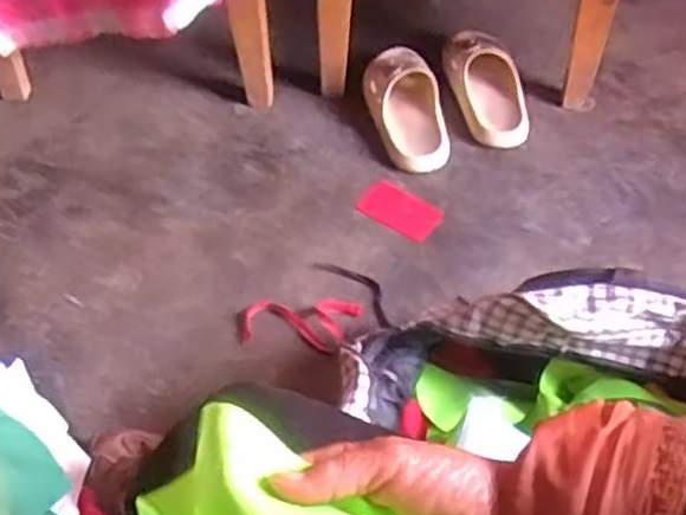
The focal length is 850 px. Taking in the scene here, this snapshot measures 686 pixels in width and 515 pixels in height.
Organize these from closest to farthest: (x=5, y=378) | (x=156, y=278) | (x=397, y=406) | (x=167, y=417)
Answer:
1. (x=5, y=378)
2. (x=397, y=406)
3. (x=167, y=417)
4. (x=156, y=278)

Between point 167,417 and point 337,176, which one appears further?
point 337,176

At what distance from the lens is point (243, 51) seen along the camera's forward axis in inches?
45.98

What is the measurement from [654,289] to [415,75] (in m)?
0.52

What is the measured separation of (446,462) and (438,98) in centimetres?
86.2

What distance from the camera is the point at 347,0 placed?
1.11m

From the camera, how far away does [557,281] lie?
2.626 ft

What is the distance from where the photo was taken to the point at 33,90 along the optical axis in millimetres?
1217

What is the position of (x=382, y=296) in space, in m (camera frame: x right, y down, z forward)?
(0.049, 0.048, 1.030)

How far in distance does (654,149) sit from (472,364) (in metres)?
0.43

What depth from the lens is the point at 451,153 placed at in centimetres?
115.3

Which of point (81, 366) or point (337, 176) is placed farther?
point (337, 176)

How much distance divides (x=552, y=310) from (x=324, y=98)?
575 mm

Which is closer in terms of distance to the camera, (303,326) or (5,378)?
(5,378)

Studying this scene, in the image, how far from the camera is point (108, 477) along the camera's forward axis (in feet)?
2.76

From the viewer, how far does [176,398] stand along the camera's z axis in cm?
95.4

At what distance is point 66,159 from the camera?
1160 millimetres

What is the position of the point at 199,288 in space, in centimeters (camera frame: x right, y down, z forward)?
(-17.1, 3.8, 103.3)

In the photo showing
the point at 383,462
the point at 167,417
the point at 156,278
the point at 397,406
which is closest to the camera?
the point at 383,462

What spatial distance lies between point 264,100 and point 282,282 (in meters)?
0.31

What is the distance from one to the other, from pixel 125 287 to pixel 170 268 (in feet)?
0.19

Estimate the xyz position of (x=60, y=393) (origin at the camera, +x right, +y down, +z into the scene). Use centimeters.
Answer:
(-31.1, 15.2, 95.2)

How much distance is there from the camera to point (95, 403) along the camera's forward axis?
0.95 meters
